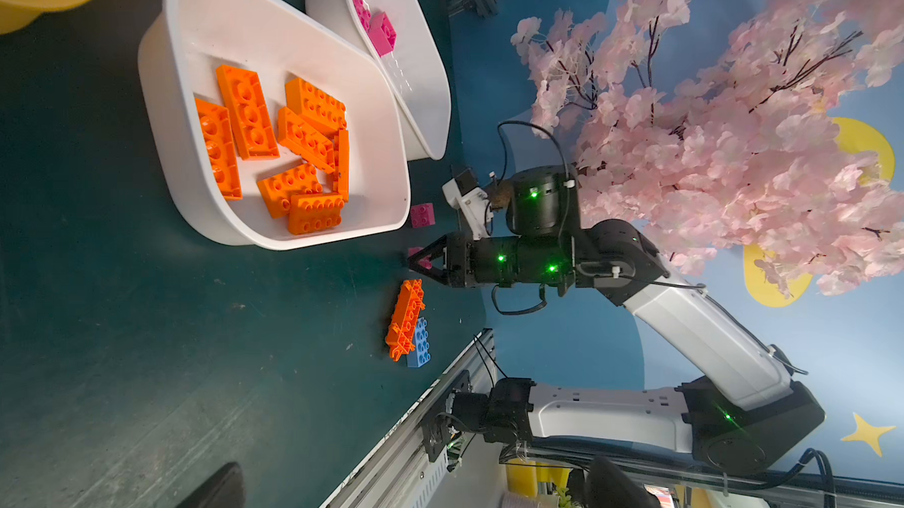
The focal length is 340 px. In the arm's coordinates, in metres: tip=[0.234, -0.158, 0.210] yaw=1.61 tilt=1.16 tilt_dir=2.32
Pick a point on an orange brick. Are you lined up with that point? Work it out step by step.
Orange brick: pixel (239, 85)
Where the gripper would land, going straight down: (104, 412)
Error right in the image ≈ 0.048 m
Error up in the image ≈ 0.218 m
Image right, in the arm's axes = (cos(yaw), sin(yaw)) = (cos(1.61), sin(1.61)) = (-0.039, 0.999)
Image up, in the arm's axes = (-sin(yaw), cos(yaw)) = (-0.999, -0.039)
Move = error right * image right + error up * image up = 0.048 * (-0.039, 0.999) + 0.218 * (-0.999, -0.039) = (-0.220, 0.039) m
Goal = tip + move = (0.234, -0.158) + (-0.220, 0.039) = (0.014, -0.119) m
Length of the move = sqrt((-0.220)^2 + 0.039^2) = 0.223 m
Lined up (within 0.02 m)? 0.223 >= 0.02, so no
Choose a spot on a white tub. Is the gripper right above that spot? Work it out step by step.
White tub: pixel (223, 22)
Where the gripper would land, going straight down: (104, 412)
Error right in the image ≈ 0.022 m
Error up in the image ≈ 0.241 m
Image right, in the arm's axes = (cos(yaw), sin(yaw)) = (cos(1.61), sin(1.61)) = (-0.039, 0.999)
Image up, in the arm's axes = (-sin(yaw), cos(yaw)) = (-0.999, -0.039)
Move = error right * image right + error up * image up = 0.022 * (-0.039, 0.999) + 0.241 * (-0.999, -0.039) = (-0.242, 0.013) m
Goal = tip + move = (0.234, -0.158) + (-0.242, 0.013) = (-0.008, -0.145) m
Length of the move = sqrt((-0.242)^2 + 0.013^2) = 0.242 m
Lined up (within 0.02 m)? 0.242 >= 0.02, so no
